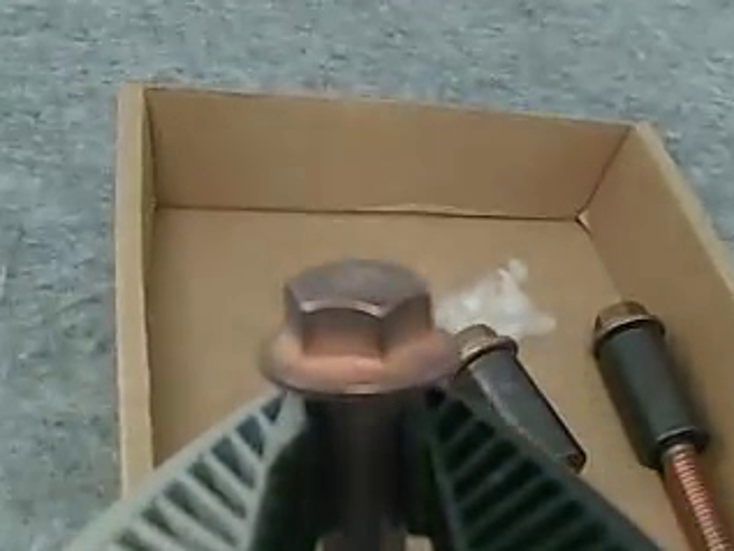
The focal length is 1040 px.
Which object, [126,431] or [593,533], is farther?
[126,431]

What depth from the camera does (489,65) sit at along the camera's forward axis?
1.143 ft

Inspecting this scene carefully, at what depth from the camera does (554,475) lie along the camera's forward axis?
0.323 feet

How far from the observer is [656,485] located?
0.755 ft

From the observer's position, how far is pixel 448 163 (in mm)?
284

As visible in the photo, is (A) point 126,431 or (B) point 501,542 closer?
(B) point 501,542

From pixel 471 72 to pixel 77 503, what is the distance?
7.70 inches

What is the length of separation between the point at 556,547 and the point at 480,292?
0.580 feet

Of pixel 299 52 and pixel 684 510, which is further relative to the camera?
pixel 299 52

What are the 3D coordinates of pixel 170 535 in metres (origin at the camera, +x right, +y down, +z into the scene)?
(-0.018, 0.023, 0.096)

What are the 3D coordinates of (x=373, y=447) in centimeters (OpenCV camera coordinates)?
(0.1, 1.9, 11.3)

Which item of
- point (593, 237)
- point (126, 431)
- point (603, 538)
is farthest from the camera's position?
point (593, 237)

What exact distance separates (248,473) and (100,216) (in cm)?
17.8

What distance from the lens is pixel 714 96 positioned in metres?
0.35

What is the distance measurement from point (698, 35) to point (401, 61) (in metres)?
0.12

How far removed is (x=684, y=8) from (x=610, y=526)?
0.34 meters

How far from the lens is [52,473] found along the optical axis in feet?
0.71

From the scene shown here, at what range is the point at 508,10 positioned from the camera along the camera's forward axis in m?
0.38

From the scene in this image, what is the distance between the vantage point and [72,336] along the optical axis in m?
0.24

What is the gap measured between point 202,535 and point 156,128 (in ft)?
0.59

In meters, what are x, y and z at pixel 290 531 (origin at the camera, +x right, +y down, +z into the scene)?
(-0.007, 0.025, 0.102)

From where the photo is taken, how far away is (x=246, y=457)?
0.346ft

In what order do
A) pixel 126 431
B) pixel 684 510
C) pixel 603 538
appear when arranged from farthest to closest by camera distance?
pixel 684 510, pixel 126 431, pixel 603 538
